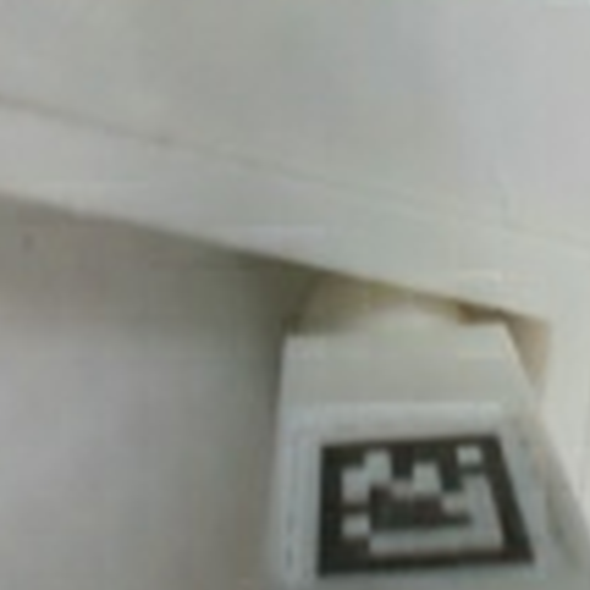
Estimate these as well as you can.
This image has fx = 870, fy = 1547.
1. closer one? pixel (x=493, y=179) / pixel (x=217, y=394)
pixel (x=493, y=179)
2. what depth is pixel (x=515, y=581) at
In meters, please. Number only.
0.07
3. How much distance lies between pixel (x=361, y=195) and pixel (x=515, y=581), point to point (meters)? Number only.
0.05
